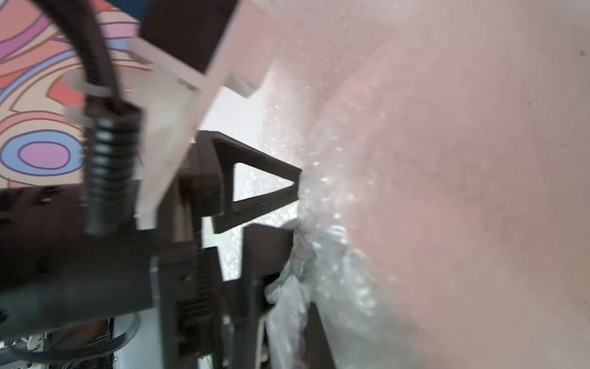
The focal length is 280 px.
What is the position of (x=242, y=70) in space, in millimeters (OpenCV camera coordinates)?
(-21, -42, 110)

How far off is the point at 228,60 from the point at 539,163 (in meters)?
0.151

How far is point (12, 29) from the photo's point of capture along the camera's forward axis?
42.7 centimetres

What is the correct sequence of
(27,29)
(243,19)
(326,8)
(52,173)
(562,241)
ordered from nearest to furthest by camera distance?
(243,19) → (562,241) → (326,8) → (27,29) → (52,173)

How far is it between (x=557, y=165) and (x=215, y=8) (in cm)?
16.4

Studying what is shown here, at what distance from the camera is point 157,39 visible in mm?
98

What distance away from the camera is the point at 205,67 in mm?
105

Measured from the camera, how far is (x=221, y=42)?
10.3cm

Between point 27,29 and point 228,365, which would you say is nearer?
point 228,365

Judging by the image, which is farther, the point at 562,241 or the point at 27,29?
the point at 27,29

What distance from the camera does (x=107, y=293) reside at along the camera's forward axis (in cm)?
12.6

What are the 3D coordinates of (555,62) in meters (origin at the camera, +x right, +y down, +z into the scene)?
(0.124, -0.054, 0.124)

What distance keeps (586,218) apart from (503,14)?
101mm

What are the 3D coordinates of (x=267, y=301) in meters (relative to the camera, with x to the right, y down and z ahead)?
(-0.010, 0.042, 0.113)

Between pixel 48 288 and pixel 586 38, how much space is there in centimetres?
24.7

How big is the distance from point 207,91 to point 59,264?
0.281 feet

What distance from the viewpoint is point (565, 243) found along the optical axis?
12.7 centimetres

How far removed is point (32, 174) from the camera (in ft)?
1.848

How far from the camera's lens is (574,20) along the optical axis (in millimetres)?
118

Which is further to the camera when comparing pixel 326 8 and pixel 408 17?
pixel 326 8

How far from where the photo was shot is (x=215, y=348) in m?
0.124

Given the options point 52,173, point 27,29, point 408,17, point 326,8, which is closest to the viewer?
point 408,17
